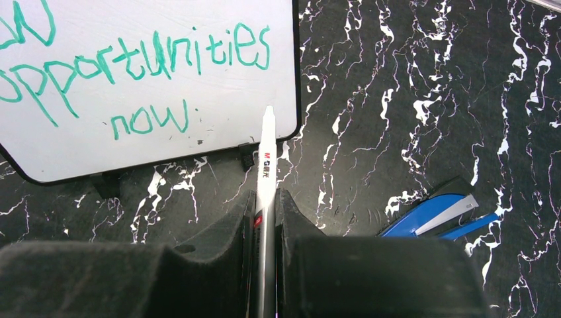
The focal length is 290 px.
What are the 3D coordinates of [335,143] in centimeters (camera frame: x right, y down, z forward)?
(7.2, -2.4, 37.5)

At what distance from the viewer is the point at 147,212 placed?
326 mm

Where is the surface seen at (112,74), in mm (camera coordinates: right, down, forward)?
(-150, -78, 253)

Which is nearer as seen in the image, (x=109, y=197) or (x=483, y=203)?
(x=109, y=197)

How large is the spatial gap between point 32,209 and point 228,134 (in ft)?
0.766

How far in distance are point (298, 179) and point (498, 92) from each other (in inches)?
13.32

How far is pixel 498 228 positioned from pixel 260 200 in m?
0.372

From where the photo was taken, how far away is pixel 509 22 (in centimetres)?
47.3

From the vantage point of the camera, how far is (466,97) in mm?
418

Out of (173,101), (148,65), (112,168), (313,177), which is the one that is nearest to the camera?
(148,65)

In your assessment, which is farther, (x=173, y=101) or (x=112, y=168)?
(x=112, y=168)

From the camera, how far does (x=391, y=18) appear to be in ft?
1.478

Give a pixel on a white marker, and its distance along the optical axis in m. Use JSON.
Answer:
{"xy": [267, 156], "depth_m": 0.149}

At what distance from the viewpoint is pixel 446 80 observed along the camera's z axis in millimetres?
424

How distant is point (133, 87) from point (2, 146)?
0.137 metres

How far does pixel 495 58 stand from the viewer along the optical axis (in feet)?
1.464

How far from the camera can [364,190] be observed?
35.9cm

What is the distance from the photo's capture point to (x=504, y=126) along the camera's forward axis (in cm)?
40.9
